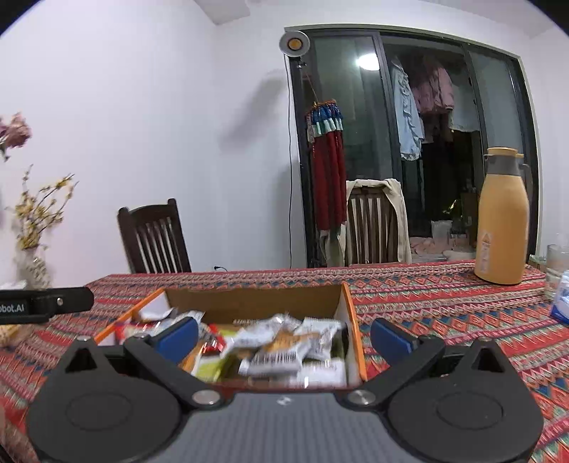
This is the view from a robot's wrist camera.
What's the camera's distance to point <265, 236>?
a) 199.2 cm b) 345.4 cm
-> a
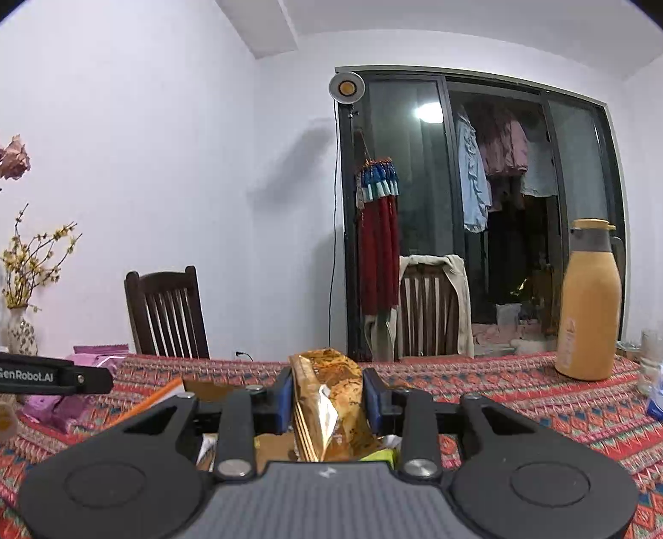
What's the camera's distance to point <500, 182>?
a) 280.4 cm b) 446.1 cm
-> a
